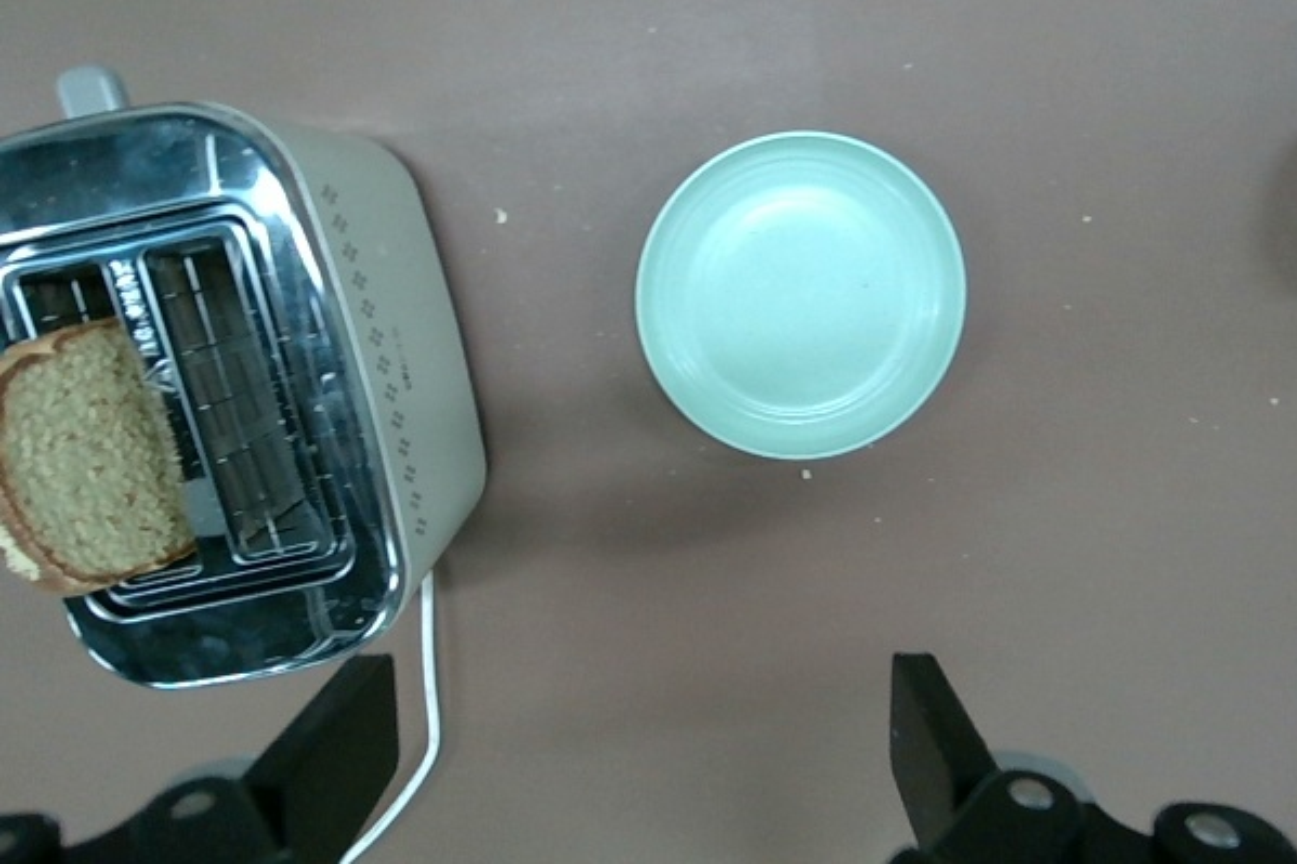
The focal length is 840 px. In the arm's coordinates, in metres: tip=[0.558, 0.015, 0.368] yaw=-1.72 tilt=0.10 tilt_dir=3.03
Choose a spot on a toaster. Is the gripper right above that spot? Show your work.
Toaster: pixel (263, 256)
Where the gripper would land: (680, 341)
Error right in the picture ≈ -0.164 m
Error up in the picture ≈ 0.070 m
Picture right, in the arm's axes = (cos(yaw), sin(yaw)) = (cos(-1.72), sin(-1.72)) = (-0.149, -0.989)
Picture up, in the arm's axes = (-sin(yaw), cos(yaw)) = (0.989, -0.149)
Move = error right · picture right + error up · picture up = -0.164 · (-0.149, -0.989) + 0.070 · (0.989, -0.149) = (0.094, 0.152) m
New position = tip + move = (0.558, 0.015) + (0.094, 0.152) = (0.652, 0.167) m
Length of the move = √(0.094² + 0.152²) = 0.179 m
Lined up (within 0.02 m)? 0.179 ≥ 0.02, so no
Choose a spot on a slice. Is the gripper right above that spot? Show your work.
Slice: pixel (94, 516)
Where the gripper would land: (680, 341)
Error right in the picture ≈ -0.233 m
Error up in the picture ≈ -0.030 m
Picture right, in the arm's axes = (cos(yaw), sin(yaw)) = (cos(-1.72), sin(-1.72)) = (-0.149, -0.989)
Picture up, in the arm's axes = (-sin(yaw), cos(yaw)) = (0.989, -0.149)
Move = error right · picture right + error up · picture up = -0.233 · (-0.149, -0.989) + (-0.030) · (0.989, -0.149) = (0.005, 0.235) m
New position = tip + move = (0.558, 0.015) + (0.005, 0.235) = (0.563, 0.250) m
Length of the move = √(0.005² + 0.235²) = 0.235 m
Lined up (within 0.02 m)? 0.235 ≥ 0.02, so no
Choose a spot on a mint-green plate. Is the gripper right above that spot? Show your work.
Mint-green plate: pixel (802, 284)
Where the gripper would land: (680, 341)
Error right in the picture ≈ 0.077 m
Error up in the picture ≈ 0.034 m
Picture right, in the arm's axes = (cos(yaw), sin(yaw)) = (cos(-1.72), sin(-1.72)) = (-0.149, -0.989)
Picture up, in the arm's axes = (-sin(yaw), cos(yaw)) = (0.989, -0.149)
Move = error right · picture right + error up · picture up = 0.077 · (-0.149, -0.989) + 0.034 · (0.989, -0.149) = (0.022, -0.081) m
New position = tip + move = (0.558, 0.015) + (0.022, -0.081) = (0.580, -0.066) m
Length of the move = √(0.022² + (-0.081)²) = 0.084 m
Lined up (within 0.02 m)? 0.084 ≥ 0.02, so no
